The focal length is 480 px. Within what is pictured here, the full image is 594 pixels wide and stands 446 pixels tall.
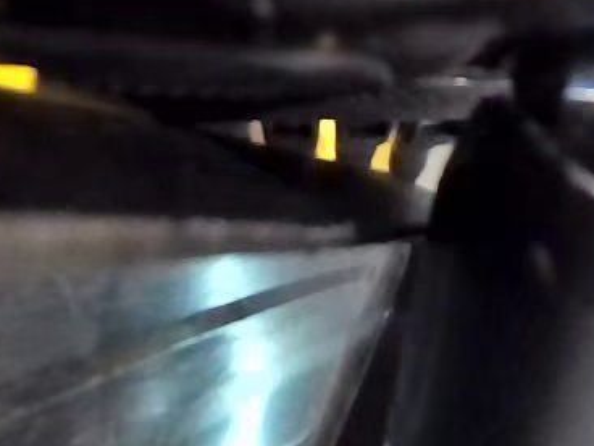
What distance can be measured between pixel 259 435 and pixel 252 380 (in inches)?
0.68

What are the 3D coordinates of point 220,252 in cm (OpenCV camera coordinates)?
(-1.1, 0.4, 7.1)

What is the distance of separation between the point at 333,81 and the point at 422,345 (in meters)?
0.04

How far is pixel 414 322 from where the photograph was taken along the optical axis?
0.247 ft

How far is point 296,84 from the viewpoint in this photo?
0.194 ft

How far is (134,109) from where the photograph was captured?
6.9 centimetres

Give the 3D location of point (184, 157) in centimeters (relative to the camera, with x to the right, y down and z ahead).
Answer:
(-1.6, -0.9, 6.9)

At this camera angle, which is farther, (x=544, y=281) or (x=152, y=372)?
(x=152, y=372)

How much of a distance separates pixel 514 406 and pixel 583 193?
0.03 m

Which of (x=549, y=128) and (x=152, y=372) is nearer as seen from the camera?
(x=549, y=128)

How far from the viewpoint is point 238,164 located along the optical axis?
0.07 meters

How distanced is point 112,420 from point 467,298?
2.12 inches

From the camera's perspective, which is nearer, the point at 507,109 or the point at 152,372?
the point at 507,109

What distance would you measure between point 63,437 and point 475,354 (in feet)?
0.18

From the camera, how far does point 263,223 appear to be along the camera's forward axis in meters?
0.07

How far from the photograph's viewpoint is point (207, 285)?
0.07m

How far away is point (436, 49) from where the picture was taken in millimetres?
53

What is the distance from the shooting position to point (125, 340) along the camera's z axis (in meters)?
0.07

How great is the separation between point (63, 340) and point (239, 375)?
0.03 m

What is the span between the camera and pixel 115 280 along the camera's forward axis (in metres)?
0.06

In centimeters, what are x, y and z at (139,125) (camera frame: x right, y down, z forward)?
(-2.2, -1.4, 6.8)
